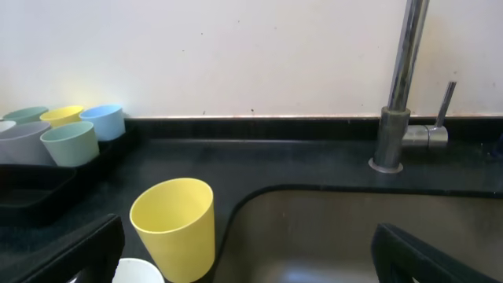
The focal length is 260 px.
Compared with the right side of the image, does the left side show more or less of the faucet? -> less
Where should a text box go to avoid covering the yellow cup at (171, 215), left or right? -> right
On the horizontal interval spanning the centers of the yellow cup and the faucet, which end, right or left, is the faucet at? -> right
After a quarter turn clockwise of the image, which of the yellow cup or the faucet lies closer to the left edge? -> the yellow cup
